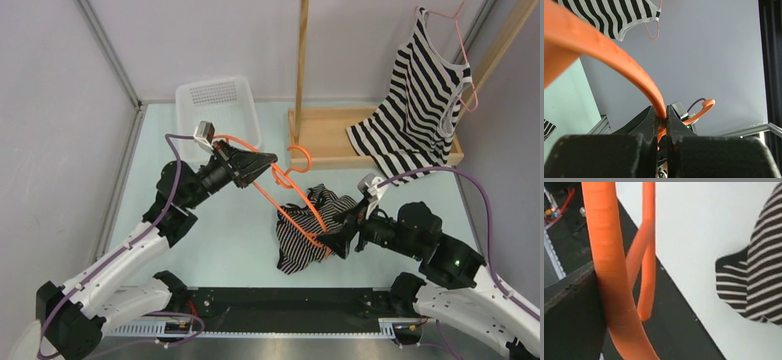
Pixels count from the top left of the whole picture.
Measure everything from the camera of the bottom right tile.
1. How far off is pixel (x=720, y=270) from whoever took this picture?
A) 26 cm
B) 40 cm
B)
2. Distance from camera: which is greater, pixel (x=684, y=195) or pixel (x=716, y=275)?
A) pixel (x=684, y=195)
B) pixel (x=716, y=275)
A)
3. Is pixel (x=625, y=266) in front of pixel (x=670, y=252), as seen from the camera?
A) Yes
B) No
A)
